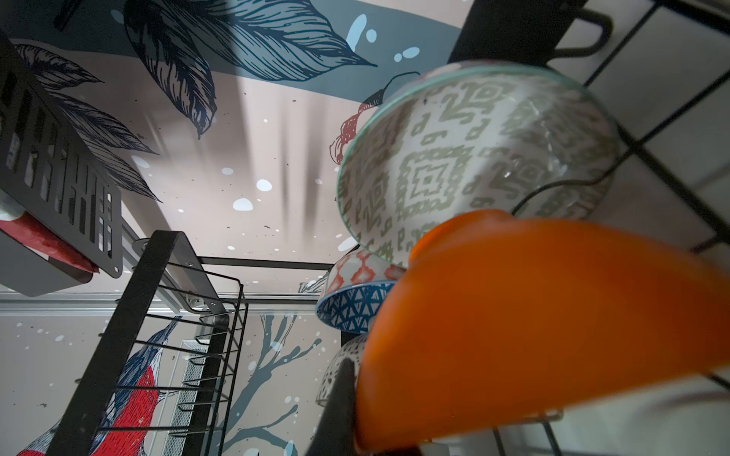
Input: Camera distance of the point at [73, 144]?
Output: 9.4 inches.
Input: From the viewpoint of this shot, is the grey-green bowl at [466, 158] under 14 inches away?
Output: Yep.
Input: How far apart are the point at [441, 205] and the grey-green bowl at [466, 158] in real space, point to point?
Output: 1.3 inches.
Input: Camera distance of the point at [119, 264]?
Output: 10.5 inches.
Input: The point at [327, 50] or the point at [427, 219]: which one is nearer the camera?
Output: The point at [427, 219].
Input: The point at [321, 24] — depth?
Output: 9.2 inches.
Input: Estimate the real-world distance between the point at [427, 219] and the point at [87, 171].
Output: 13.0 inches.
